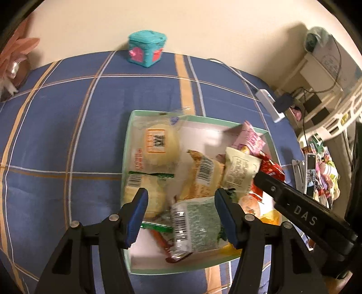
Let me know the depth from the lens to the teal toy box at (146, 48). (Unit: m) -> 0.242 m, roughly.
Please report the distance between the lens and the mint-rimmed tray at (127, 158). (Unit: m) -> The camera is 0.171 m from the mint-rimmed tray at (127, 158).
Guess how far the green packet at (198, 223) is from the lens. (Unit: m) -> 0.129 m, roughly.
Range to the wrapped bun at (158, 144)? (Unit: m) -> Somewhere near 0.168 m.
